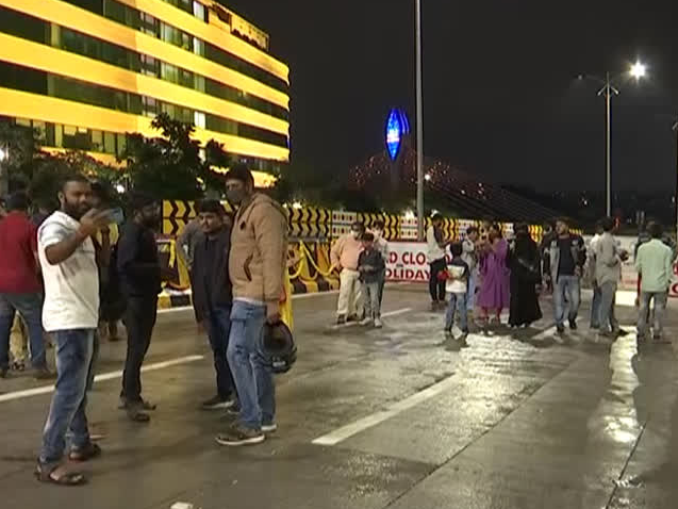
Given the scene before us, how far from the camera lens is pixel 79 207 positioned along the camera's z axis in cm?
538

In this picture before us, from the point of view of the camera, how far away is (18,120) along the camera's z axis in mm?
57958

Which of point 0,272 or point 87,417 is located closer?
point 87,417

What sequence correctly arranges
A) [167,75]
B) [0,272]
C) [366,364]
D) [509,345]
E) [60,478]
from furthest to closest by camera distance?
[167,75]
[509,345]
[366,364]
[0,272]
[60,478]

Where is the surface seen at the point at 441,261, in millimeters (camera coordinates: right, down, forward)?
(2085, 141, 17069)

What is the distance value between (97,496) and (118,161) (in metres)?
59.9

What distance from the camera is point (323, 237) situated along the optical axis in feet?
72.1

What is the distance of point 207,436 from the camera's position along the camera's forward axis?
20.9 feet

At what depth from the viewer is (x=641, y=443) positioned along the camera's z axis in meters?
6.34

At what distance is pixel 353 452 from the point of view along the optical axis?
5.95 metres

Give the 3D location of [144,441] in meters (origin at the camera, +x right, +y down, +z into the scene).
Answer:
(-1.44, 1.38, 6.23)

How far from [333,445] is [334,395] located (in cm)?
186

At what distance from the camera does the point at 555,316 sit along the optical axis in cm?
1367

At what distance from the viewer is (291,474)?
538 centimetres

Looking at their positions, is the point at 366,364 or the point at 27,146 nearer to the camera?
the point at 366,364

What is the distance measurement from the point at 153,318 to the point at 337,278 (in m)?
14.2

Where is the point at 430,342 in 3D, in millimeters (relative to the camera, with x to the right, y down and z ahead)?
(1283, 1230, 11720)

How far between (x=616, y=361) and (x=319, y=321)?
17.7 feet

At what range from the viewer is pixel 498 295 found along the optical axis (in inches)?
545

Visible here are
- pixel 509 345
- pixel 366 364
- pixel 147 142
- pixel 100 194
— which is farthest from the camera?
pixel 147 142

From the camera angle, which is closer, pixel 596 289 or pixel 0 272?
pixel 0 272

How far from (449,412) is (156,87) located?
2850 inches

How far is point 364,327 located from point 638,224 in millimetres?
27758
